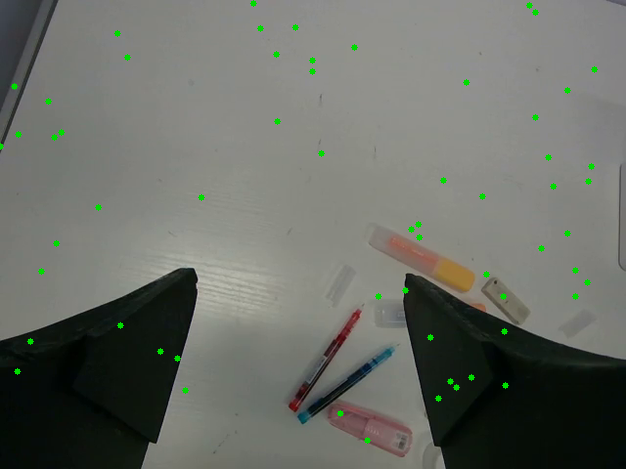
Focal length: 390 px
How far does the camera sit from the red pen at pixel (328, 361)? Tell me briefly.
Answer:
I'd say 374 millimetres.
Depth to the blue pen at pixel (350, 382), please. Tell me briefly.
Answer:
372 millimetres from the camera.
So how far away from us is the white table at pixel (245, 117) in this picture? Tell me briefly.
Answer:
It's roughly 415 millimetres from the lens.
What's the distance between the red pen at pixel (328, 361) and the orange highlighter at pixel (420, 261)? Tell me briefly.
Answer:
Approximately 139 millimetres.
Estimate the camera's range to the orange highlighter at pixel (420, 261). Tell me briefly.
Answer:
402 millimetres or so.
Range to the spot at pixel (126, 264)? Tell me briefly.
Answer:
About 364 millimetres.
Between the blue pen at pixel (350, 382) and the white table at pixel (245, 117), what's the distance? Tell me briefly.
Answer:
It comes to 295 millimetres.
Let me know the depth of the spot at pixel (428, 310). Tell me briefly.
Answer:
Roughly 117 millimetres from the viewpoint.
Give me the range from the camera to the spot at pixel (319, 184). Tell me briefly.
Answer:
About 413 millimetres.
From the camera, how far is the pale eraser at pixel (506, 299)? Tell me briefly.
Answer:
Roughly 413 millimetres.
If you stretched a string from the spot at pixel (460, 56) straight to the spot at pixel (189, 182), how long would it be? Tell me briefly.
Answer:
approx 367 millimetres
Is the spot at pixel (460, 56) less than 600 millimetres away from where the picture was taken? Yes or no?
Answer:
Yes.
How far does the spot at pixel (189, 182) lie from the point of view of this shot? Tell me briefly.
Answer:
About 390 millimetres from the camera.
